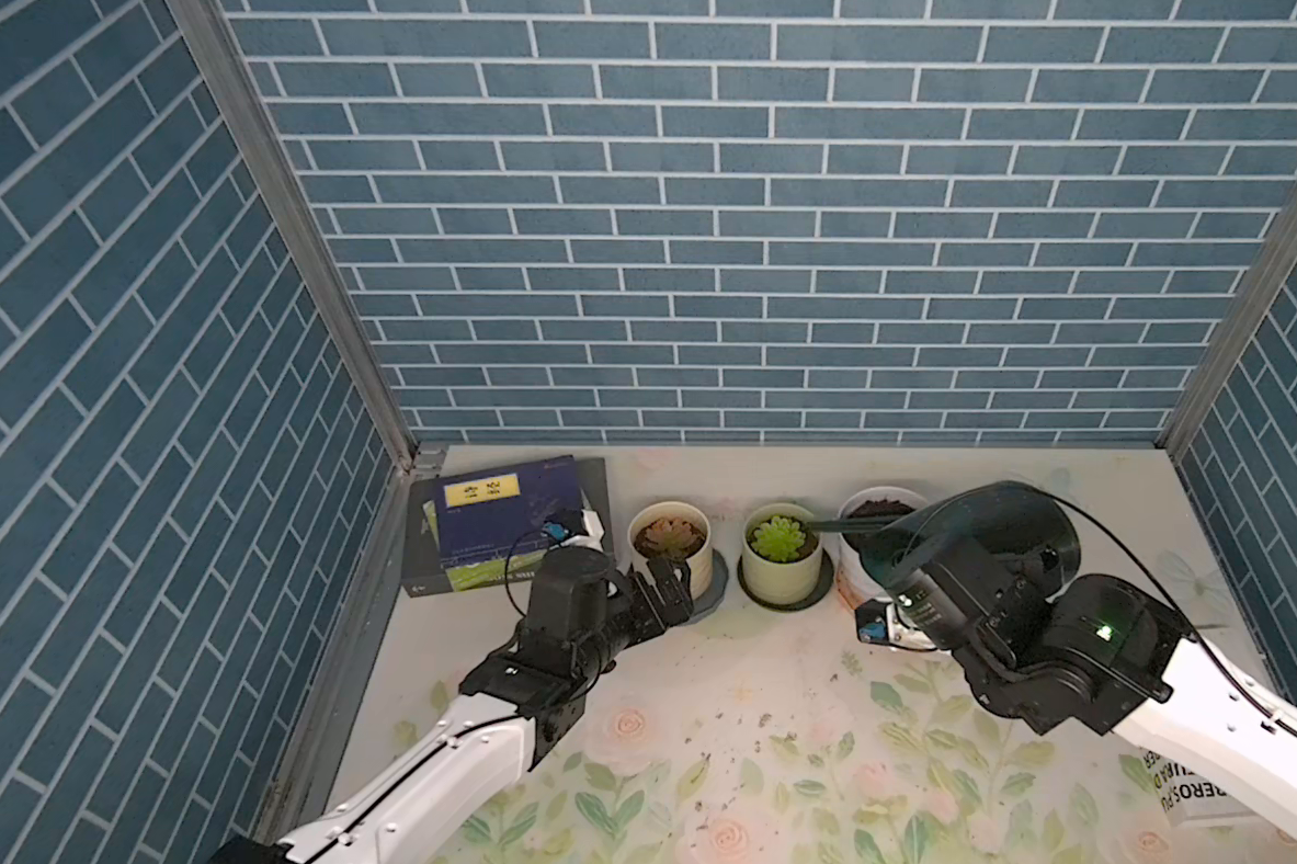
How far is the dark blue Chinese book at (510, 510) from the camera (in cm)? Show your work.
Real size ≈ 18.2 cm
Endpoints: (438, 523), (581, 496)
Apparent size = sqrt((581 - 438)^2 + (523 - 496)^2) = 146 px
Focal length ≈ 810 px
Distance = focal length * real size / apparent size = 810 * 18.2 / 146 = 101.0 cm
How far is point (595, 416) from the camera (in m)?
1.230
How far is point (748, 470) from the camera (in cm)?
122.0
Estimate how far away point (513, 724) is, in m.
0.576
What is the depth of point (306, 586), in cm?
101.5
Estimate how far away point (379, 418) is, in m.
1.188
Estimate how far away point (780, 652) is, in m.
1.013
